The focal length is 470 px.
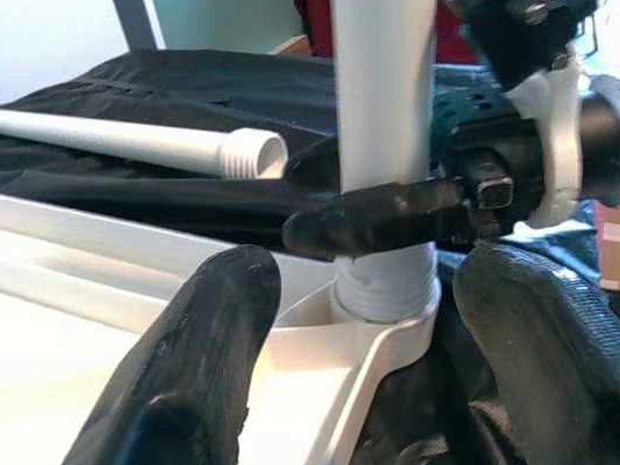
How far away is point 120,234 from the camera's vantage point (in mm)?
262

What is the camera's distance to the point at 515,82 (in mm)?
158

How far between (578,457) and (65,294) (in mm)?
243

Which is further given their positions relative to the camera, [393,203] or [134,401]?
[393,203]

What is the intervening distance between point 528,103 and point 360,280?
0.094m

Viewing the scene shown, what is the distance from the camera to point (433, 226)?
168 mm

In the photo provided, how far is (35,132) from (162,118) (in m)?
0.108

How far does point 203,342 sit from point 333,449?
11.1 cm

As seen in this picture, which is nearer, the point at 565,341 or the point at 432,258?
the point at 565,341

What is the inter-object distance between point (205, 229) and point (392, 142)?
171 mm

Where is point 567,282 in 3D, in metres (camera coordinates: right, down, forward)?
(0.039, 0.008, 0.070)

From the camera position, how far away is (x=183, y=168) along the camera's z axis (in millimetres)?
352

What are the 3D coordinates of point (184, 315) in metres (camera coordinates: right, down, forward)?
(-0.019, 0.012, 0.071)

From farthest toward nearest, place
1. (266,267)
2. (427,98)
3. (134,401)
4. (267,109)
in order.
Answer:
(267,109) > (427,98) > (266,267) > (134,401)

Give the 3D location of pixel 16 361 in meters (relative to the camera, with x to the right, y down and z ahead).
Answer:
(-0.135, 0.060, 0.222)

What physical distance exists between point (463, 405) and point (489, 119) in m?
0.114

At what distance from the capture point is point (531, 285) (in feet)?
0.237

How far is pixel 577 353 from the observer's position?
2.39 inches

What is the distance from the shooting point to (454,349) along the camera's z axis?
0.207 metres

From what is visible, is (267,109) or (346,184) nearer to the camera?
(346,184)

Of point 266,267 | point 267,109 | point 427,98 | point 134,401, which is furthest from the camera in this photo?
point 267,109

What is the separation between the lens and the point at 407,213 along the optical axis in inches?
6.48

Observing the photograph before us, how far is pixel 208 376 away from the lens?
0.064 metres
